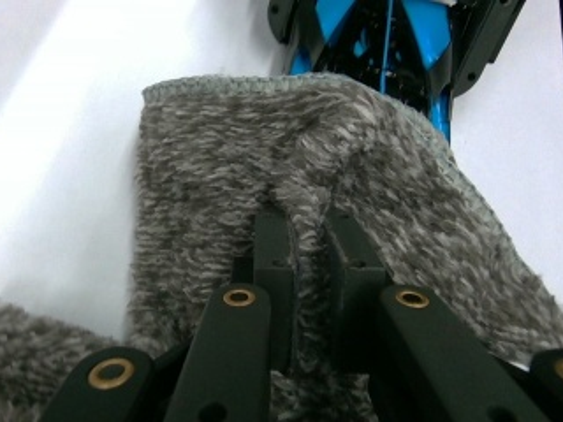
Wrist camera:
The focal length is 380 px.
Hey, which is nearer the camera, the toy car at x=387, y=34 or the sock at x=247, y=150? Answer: The sock
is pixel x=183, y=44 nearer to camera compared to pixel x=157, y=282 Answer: No
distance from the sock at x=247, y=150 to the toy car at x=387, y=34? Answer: About 8.2 centimetres
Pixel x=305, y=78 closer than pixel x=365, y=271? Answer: No
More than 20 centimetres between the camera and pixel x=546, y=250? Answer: No
